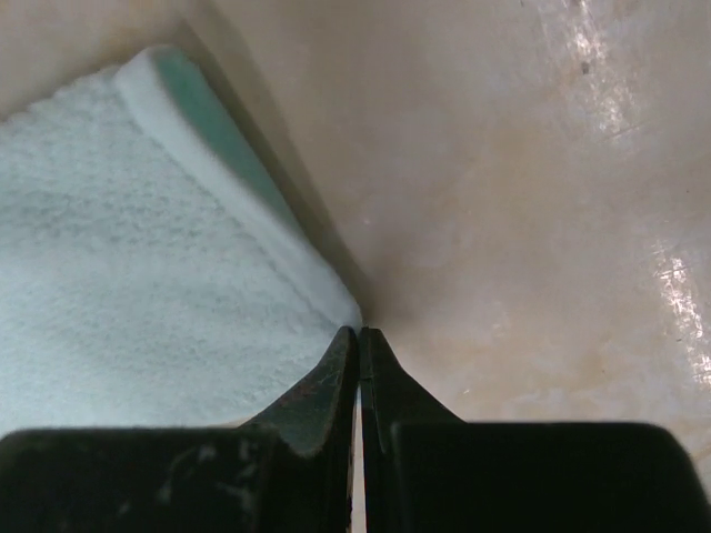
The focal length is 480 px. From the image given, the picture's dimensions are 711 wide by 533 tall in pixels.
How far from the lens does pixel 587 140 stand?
114 millimetres

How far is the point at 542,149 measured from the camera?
0.384ft

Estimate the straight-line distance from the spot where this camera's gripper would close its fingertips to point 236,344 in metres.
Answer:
0.04

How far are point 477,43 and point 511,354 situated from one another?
0.10 m

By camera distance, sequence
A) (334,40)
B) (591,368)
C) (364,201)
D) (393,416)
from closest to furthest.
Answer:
(393,416), (334,40), (364,201), (591,368)

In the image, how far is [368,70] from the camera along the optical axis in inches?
4.41

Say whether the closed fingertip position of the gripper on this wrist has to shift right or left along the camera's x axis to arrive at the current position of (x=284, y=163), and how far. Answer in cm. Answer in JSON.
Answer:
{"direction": "left", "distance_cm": 2.1}

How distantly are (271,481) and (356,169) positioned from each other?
0.10 metres

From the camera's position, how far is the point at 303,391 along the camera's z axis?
93mm

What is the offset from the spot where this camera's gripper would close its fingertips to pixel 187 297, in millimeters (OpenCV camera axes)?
(-54, -12, 0)

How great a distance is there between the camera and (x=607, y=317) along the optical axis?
0.469ft

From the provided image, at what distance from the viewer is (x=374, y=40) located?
108mm

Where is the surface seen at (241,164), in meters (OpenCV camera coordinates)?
(-0.029, -0.026, 0.124)

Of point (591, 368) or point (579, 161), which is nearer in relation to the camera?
point (579, 161)

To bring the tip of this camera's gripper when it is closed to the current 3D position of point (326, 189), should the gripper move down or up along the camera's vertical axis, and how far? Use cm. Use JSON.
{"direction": "up", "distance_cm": 4.2}

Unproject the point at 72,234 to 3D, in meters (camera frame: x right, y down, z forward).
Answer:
(-0.081, -0.009, 0.140)

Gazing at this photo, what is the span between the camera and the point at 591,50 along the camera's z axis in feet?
0.34

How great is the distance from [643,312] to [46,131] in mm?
173

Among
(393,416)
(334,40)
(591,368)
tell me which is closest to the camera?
(393,416)

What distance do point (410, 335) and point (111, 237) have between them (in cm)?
9.4

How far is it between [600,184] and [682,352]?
0.07m

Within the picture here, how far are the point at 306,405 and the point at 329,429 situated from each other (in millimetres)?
12

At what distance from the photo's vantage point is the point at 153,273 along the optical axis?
14.5cm

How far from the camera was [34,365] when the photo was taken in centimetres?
17.7

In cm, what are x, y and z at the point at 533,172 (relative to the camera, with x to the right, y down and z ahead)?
(4.6, -2.4, 12.1)

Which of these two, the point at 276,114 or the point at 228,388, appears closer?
the point at 276,114

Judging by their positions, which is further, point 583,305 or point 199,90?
point 583,305
